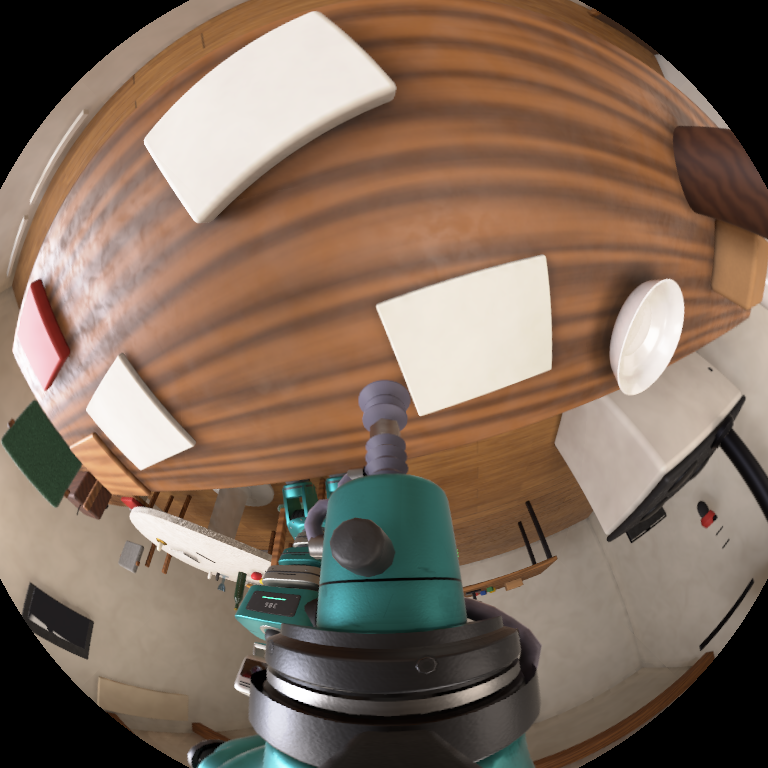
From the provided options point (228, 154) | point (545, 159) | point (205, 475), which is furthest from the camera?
point (205, 475)

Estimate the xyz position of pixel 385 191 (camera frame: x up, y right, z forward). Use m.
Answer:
(0.177, 0.001, 0.193)

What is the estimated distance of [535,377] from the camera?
32.3 centimetres

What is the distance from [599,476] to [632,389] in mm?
1451

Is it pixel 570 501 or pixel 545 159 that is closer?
pixel 545 159

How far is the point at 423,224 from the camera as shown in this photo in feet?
0.699

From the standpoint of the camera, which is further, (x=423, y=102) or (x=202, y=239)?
(x=202, y=239)

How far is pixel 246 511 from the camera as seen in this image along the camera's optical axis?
2204 millimetres

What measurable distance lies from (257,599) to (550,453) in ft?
7.730

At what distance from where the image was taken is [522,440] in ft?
5.841

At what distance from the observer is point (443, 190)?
7.61 inches

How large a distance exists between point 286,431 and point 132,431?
34.4 cm

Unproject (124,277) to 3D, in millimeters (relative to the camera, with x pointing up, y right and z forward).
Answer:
(139, -339, 195)

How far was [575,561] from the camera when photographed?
292.8 centimetres

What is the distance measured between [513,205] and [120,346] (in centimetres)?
55.2

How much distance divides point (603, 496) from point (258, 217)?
2.013 meters

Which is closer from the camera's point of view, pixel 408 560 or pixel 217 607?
pixel 408 560

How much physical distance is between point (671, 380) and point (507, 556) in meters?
4.095

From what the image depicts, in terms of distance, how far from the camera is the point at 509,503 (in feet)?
7.840

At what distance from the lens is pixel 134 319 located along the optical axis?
0.229 meters

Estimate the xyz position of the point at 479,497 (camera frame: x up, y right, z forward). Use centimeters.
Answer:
(-109.0, 91.8, 221.4)

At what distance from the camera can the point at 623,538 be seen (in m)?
2.302

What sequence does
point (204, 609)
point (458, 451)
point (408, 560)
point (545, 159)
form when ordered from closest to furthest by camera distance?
point (408, 560) < point (545, 159) < point (458, 451) < point (204, 609)
